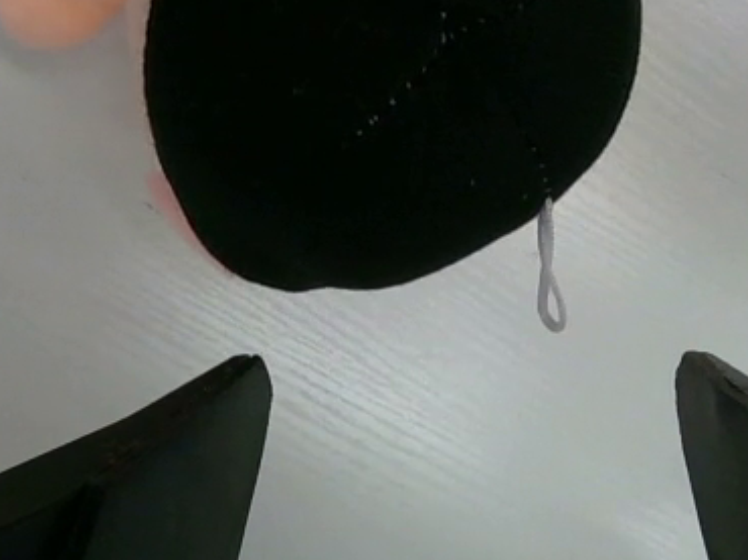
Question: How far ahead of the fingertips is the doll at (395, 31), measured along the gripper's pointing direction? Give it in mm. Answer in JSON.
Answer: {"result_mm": 44}

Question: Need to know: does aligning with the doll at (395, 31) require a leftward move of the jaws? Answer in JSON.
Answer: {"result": true}

